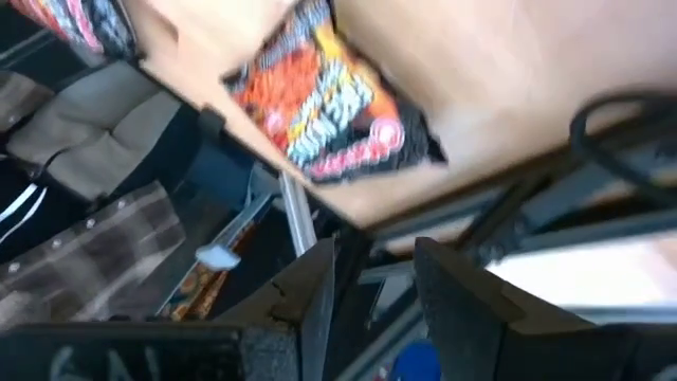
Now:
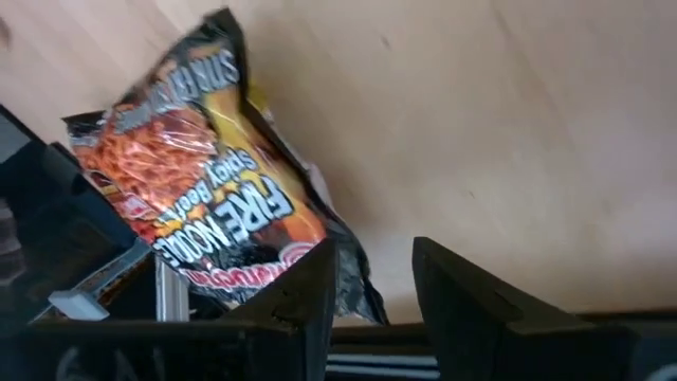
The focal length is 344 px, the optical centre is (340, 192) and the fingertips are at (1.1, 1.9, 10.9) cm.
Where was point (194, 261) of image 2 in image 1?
[314, 154]
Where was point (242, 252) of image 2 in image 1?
[345, 135]
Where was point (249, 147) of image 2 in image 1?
[344, 56]
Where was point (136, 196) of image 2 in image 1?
[275, 113]
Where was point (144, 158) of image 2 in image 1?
[279, 83]
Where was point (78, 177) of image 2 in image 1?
[222, 130]
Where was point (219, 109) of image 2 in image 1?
[323, 35]
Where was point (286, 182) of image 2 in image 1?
[366, 73]
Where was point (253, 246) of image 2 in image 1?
[351, 130]
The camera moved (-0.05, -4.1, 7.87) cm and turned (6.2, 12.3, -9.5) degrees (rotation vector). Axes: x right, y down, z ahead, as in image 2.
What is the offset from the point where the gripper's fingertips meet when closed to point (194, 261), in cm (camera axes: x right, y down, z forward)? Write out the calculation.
Same point in image 1: (314, 154)
Lens distortion: small
With the camera's turn undone = (314, 154) rotated by (-6.2, -12.3, 9.5) degrees = (242, 180)
Parallax in y = 180 − 261 = -81 px
Pixels from centre = 180 − 192 = -12 px
Depth = (focal length × move down − pixels from centre × move ahead) / parallax = (344 × (-4.1) − (-12) × 7.87) / (-81) = (-1410.4 − (-94.44)) / (-81) = -1315.96 / (-81) = 16.2 cm
Right of the camera = (x − centre x) × depth / focal length = (194 − 340) × 16.2 / 344 = -6.9 cm
Down from the camera = (y − centre y) × depth / focal length = (261 − 192) × 16.2 / 344 = 3.2 cm
Offset = (right, down, depth) − fingertips = (-6.9, 3.2, 16.2) − (1.1, 1.9, 10.9) = (-8.0, 1.3, 5.3) cm
Would closing now pinch that exact spot? no
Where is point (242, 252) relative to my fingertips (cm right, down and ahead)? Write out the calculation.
Same point in image 1: (345, 135)
Lens distortion: small
With the camera's turn undone = (345, 135) rotated by (-6.2, -12.3, 9.5) degrees = (277, 167)
Parallax in y = 167 − 252 = -85 px
Pixels from centre = 167 − 192 = -25 px
Depth = (focal length × move down − pixels from centre × move ahead) / parallax = (344 × (-4.1) − (-25) × 7.87) / (-85) = (-1410.4 − (-196.75)) / (-85) = -1213.65 / (-85) = 14.3 cm
Right of the camera = (x − centre x) × depth / focal length = (242 − 340) × 14.3 / 344 = -4.1 cm
Down from the camera = (y − centre y) × depth / focal length = (252 − 192) × 14.3 / 344 = 2.5 cm
Offset = (right, down, depth) − fingertips = (-4.1, 2.5, 14.3) − (1.1, 1.9, 10.9) = (-5.2, 0.6, 3.4) cm
Would closing now pinch that exact spot? no
